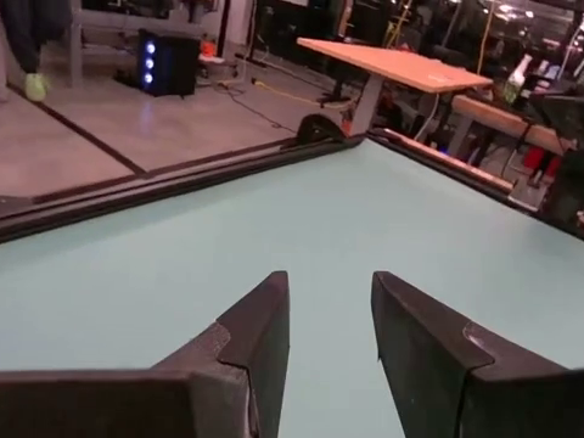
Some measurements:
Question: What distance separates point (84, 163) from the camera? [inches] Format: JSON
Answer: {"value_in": 77.0}

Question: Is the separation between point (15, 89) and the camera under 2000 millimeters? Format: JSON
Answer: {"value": false}

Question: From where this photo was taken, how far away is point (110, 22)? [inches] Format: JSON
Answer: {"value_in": 109.1}

